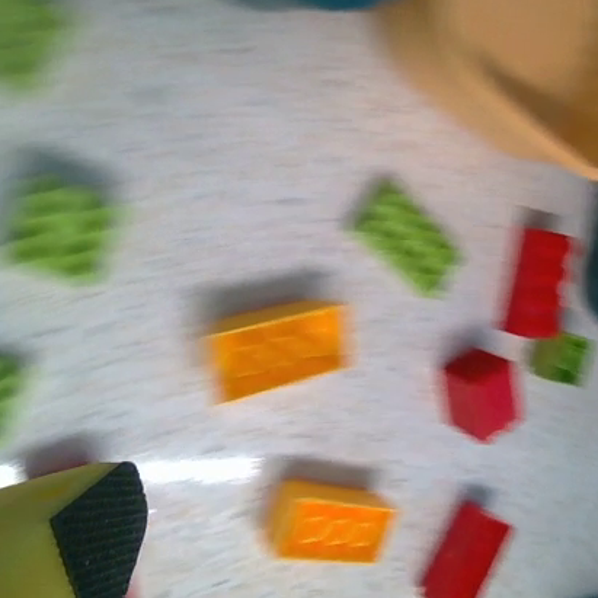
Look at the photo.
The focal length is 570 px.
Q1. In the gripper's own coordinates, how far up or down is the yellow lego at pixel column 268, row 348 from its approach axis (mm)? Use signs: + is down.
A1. 63

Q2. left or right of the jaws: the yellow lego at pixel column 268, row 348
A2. left

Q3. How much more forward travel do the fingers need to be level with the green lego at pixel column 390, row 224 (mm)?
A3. 195

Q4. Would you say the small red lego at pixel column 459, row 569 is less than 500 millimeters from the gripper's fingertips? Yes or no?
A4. Yes.

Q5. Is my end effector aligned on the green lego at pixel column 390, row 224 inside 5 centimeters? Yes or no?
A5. Yes.

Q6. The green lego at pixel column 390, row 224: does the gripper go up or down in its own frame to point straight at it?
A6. down

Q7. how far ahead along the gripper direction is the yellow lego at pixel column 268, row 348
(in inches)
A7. 5.4

